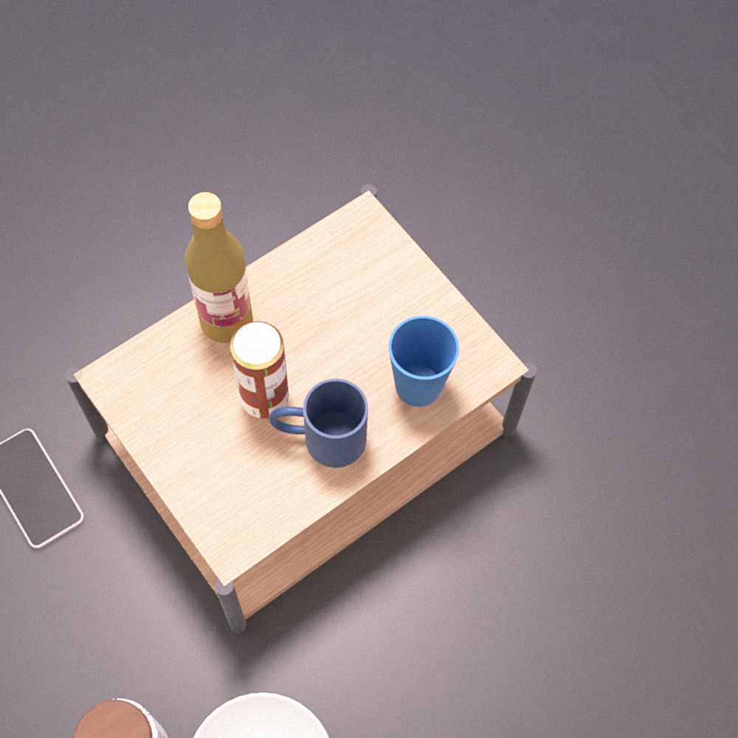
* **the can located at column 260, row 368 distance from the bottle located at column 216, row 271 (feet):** 0.4
